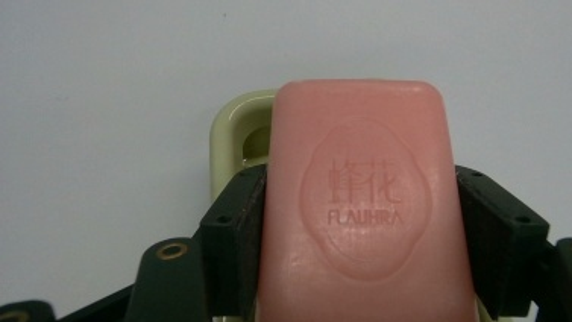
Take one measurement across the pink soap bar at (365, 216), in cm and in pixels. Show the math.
Physical size ≈ 4.7 cm
Endpoints: (264, 216), (460, 216)
Size in the image = 460 − 264 = 196 px
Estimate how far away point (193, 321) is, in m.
0.05
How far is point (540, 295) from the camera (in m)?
0.07
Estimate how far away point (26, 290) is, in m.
0.12
